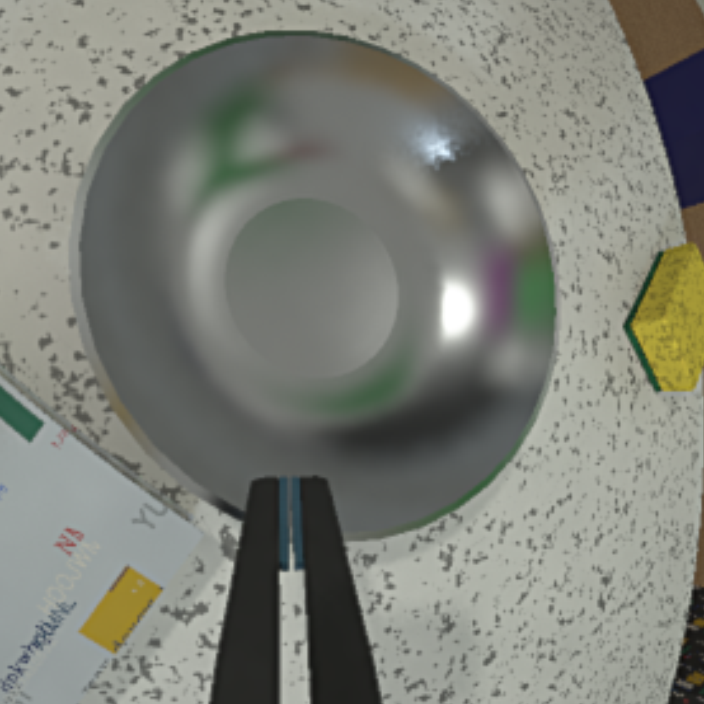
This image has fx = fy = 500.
- front-most of the sponge seen at (674, 318), the bowl seen at (316, 280): the bowl
- nearer of the point at (618, 527) and the point at (420, 410): the point at (420, 410)
- 3D dist the bowl seen at (316, 280) to the sponge seen at (674, 318): 22 centimetres
- range the point at (641, 146) to the point at (128, 3): 36 centimetres
- depth to the point at (499, 702): 22 centimetres
- nearer to lens (the point at (11, 67) / the point at (128, 3)): the point at (11, 67)
- range to the point at (324, 219): 20 centimetres
